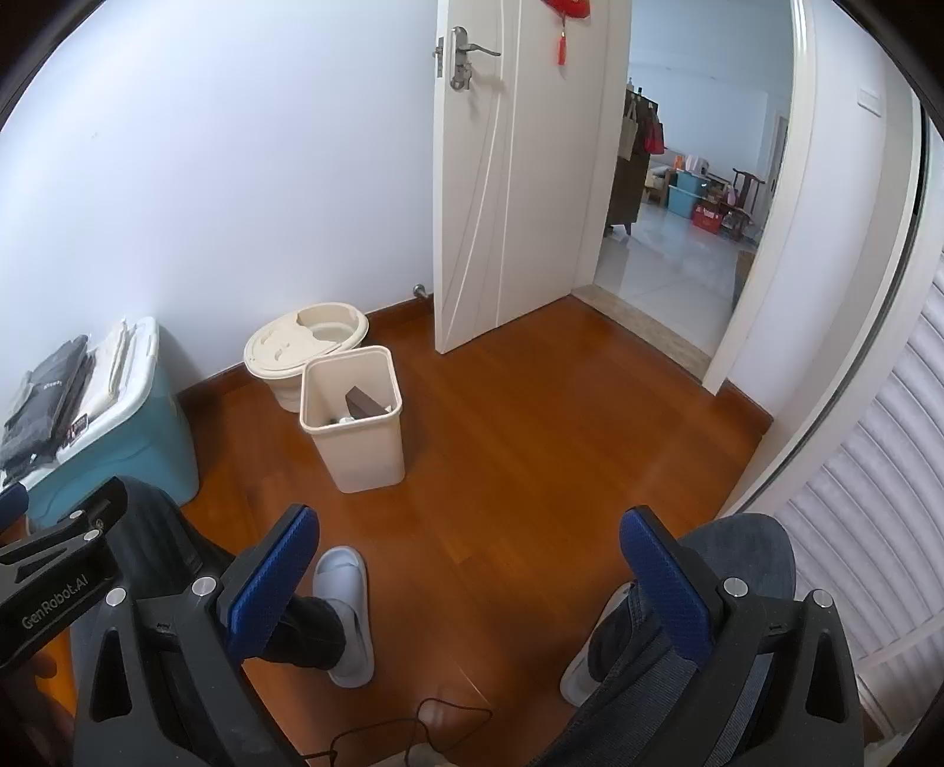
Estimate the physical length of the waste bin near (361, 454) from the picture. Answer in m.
0.34
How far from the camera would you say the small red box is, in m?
3.87
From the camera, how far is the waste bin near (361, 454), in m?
0.76
